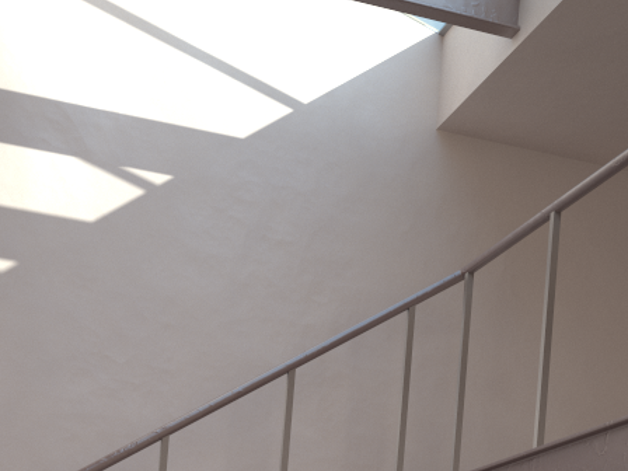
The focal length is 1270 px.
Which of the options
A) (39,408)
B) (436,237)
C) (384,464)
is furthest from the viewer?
(436,237)

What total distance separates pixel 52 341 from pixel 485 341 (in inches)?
90.2

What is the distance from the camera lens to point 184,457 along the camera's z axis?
6287mm

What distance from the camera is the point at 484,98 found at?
272 inches

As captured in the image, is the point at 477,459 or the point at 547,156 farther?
the point at 547,156

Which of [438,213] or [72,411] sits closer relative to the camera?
[72,411]

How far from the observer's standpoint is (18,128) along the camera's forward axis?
6554mm

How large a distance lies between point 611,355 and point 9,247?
326cm

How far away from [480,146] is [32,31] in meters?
2.37

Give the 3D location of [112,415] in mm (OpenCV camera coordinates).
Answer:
(-979, 836, 6244)

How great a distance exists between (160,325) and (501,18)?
82.5 inches

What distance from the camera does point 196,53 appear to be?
6962 millimetres

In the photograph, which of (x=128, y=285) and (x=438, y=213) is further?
(x=438, y=213)

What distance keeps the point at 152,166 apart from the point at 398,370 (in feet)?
5.25

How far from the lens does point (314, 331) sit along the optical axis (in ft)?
22.0

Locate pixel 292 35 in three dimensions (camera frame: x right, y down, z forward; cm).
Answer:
(-12, -96, 716)

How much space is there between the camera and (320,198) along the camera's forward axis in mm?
6936

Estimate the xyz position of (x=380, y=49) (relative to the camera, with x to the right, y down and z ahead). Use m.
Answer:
(0.34, -0.91, 7.30)

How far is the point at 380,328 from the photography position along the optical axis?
6823 millimetres

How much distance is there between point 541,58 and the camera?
6.51 m

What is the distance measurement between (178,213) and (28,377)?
1.13 metres

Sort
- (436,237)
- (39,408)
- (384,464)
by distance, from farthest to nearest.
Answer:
(436,237)
(384,464)
(39,408)

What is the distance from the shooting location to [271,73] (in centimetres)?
706
